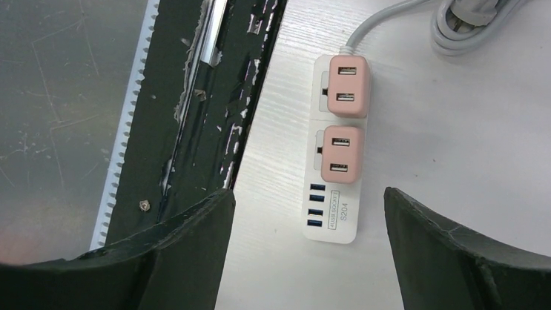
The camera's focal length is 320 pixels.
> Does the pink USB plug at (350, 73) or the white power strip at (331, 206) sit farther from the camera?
white power strip
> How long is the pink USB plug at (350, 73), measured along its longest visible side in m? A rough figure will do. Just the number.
0.04
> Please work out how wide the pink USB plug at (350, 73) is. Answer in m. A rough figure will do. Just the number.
0.03
